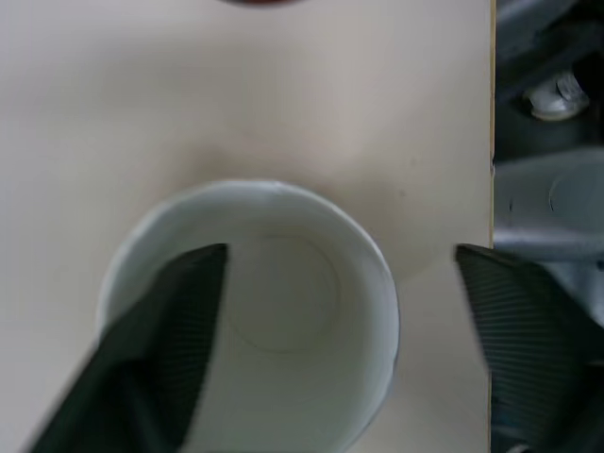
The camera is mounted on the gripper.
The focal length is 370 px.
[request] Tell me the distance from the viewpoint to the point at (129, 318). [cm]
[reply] about 6.4 cm
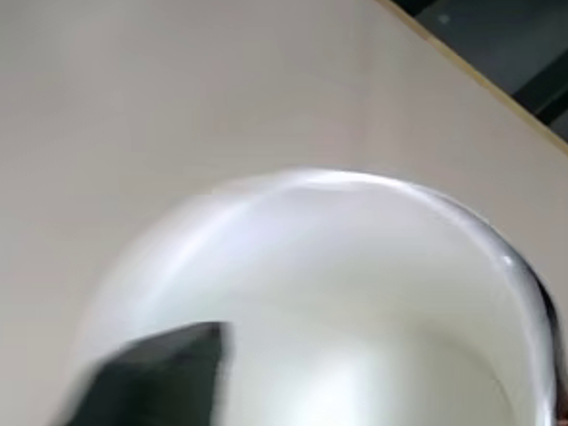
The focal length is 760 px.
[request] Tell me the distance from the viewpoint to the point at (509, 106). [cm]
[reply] about 29.1 cm
